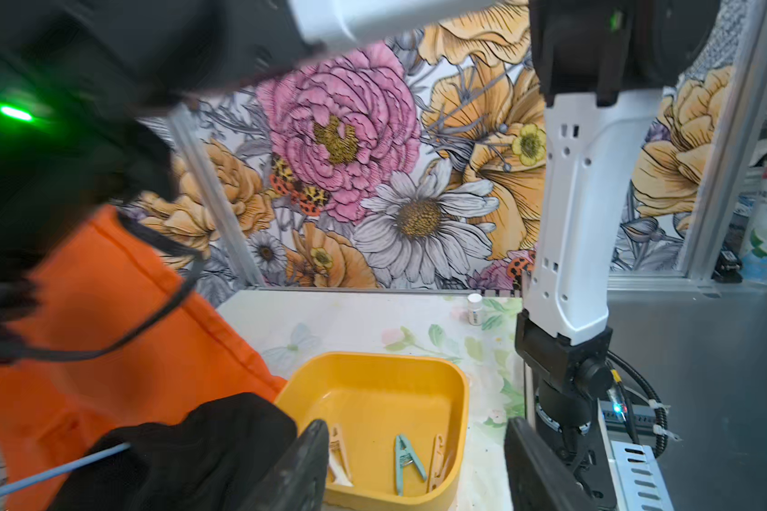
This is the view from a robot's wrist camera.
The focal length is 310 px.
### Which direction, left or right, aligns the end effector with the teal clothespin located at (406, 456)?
left

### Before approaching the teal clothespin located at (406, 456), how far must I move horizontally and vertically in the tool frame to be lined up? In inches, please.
left by 0.6 inches, down by 10.5 inches

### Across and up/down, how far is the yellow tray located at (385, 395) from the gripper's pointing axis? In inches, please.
left by 2.0 inches, down by 10.9 inches

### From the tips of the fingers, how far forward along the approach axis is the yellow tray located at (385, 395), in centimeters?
25.8 centimeters

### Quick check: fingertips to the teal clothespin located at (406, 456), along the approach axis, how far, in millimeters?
166 millimeters

